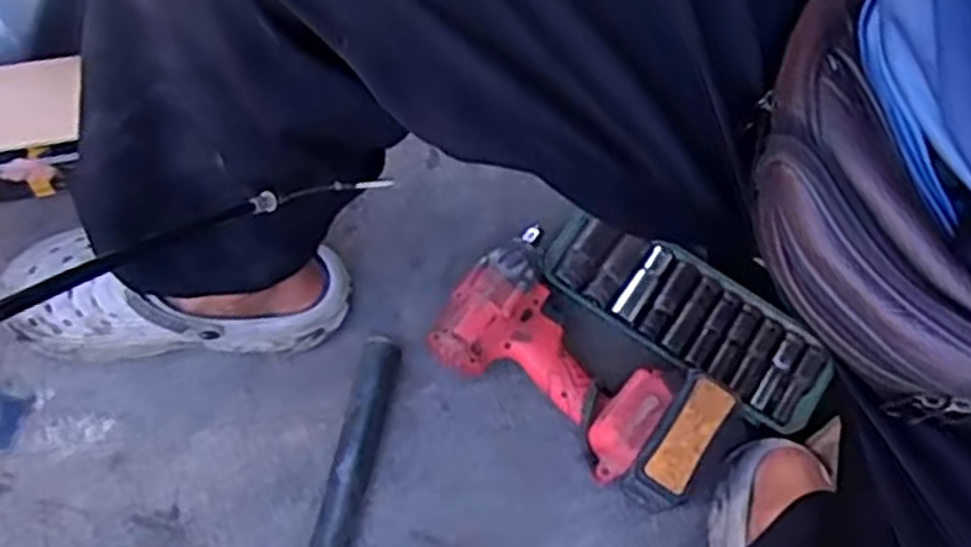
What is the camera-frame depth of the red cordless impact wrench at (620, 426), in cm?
76.7
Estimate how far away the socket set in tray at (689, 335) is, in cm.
80.9
